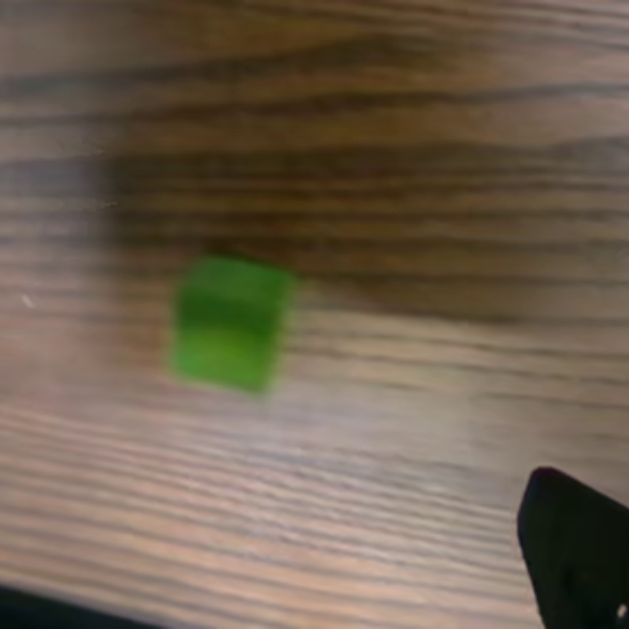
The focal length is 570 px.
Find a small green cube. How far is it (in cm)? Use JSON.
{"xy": [231, 324], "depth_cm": 14.0}
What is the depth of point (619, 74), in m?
0.125
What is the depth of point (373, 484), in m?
0.175
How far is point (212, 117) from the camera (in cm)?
14.6
